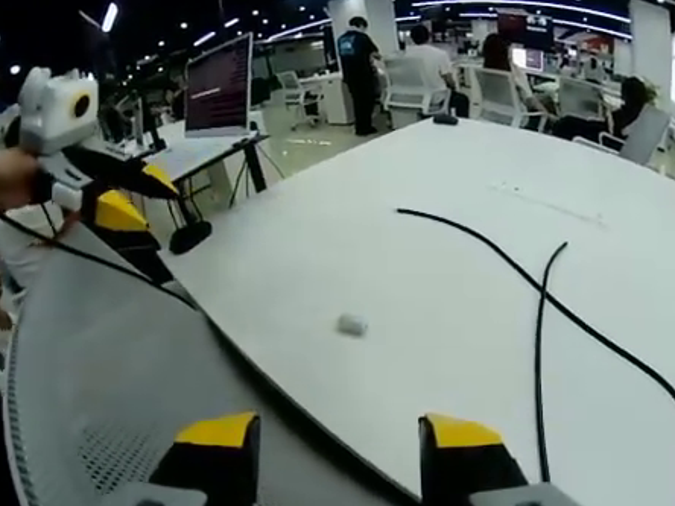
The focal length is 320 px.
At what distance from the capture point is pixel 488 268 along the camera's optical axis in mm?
419

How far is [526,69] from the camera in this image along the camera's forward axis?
2.40 m

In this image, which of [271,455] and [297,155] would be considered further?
[297,155]

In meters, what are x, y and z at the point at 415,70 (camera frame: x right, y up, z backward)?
(0.668, 1.604, -2.422)

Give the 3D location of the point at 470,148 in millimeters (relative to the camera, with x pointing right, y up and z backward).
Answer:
(379, 308, -835)

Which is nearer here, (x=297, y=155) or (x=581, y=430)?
(x=581, y=430)

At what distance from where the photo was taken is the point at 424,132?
3.283 feet

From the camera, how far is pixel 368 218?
57.7cm

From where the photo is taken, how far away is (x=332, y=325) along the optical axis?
38.1cm

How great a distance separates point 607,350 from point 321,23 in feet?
21.19

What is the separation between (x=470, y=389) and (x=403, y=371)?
0.238 ft

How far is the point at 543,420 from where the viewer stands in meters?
0.23

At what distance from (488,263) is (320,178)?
0.48 metres

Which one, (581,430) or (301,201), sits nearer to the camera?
(581,430)

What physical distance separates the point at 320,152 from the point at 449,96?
147.0 centimetres

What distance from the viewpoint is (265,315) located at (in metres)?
0.41

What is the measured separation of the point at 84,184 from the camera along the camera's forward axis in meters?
0.21
